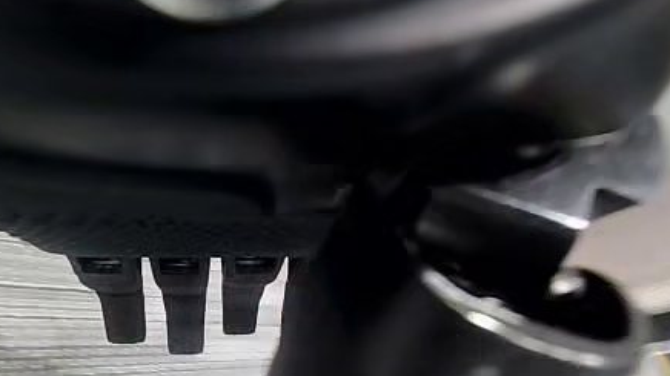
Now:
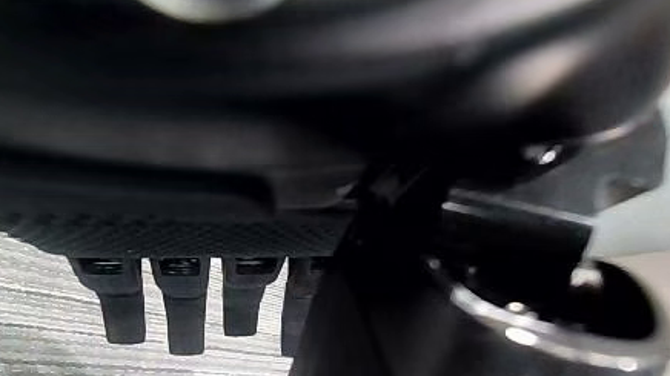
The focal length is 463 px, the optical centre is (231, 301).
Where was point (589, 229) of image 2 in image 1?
on the gripper
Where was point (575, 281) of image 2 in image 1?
on the gripper
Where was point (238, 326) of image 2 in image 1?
on the gripper
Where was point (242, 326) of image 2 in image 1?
on the gripper
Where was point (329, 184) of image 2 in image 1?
on the gripper
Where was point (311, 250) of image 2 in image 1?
on the gripper
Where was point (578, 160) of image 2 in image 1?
on the gripper
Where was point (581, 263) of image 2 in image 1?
on the gripper
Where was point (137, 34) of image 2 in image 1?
on the gripper
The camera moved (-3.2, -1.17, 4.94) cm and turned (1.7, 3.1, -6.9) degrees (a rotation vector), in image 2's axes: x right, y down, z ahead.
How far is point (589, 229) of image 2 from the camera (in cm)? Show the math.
Match in image 1: it moves with the camera, so can't triangulate
Estimated depth: about 5.5 cm
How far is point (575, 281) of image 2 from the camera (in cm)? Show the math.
Match in image 1: it moves with the camera, so can't triangulate
Estimated depth: about 5.9 cm
